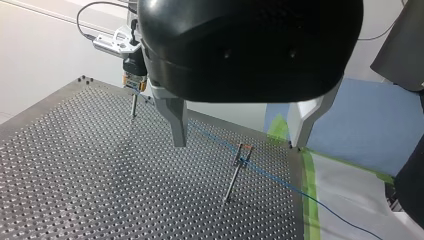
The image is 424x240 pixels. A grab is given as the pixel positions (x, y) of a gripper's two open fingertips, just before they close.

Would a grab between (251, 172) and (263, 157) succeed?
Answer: No

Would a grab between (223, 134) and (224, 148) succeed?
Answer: No

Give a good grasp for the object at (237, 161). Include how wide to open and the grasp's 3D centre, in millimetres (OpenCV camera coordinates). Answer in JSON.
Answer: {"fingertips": [[228, 152], [255, 157]], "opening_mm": 65, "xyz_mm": [60, 58, 684]}

